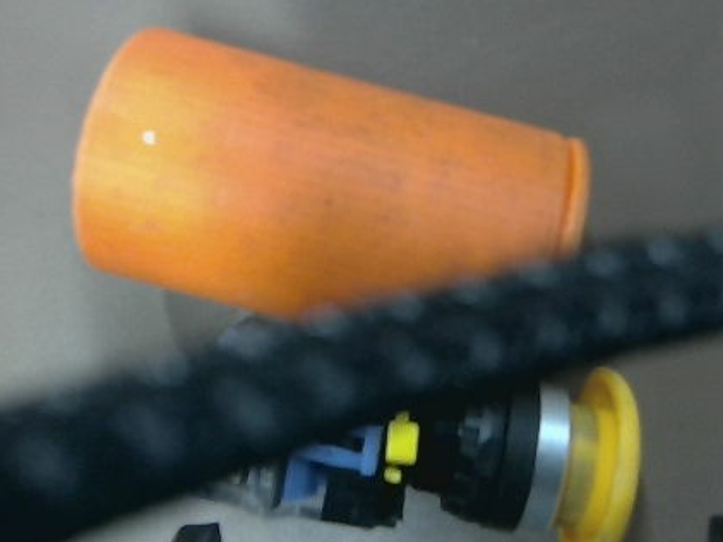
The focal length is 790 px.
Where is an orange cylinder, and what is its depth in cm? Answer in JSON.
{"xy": [257, 182], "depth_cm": 12.5}
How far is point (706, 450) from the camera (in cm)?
17.3
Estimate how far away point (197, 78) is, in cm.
13.0
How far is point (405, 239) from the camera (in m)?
0.126
